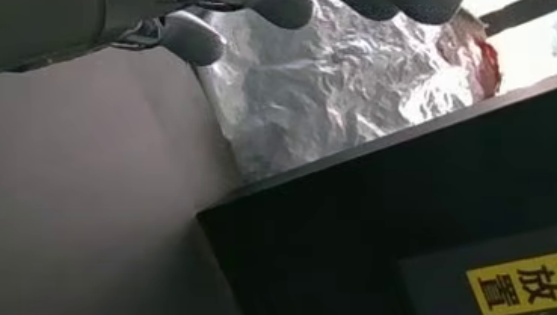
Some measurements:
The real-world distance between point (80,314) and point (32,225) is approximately 3.9 centimetres.
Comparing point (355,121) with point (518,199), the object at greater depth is point (355,121).
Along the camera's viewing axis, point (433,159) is 25.5 centimetres out.
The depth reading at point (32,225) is 24.8 centimetres.
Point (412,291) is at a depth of 27.4 centimetres.
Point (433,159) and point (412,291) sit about 6.0 centimetres from each other.
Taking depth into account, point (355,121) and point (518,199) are 16.5 centimetres apart.
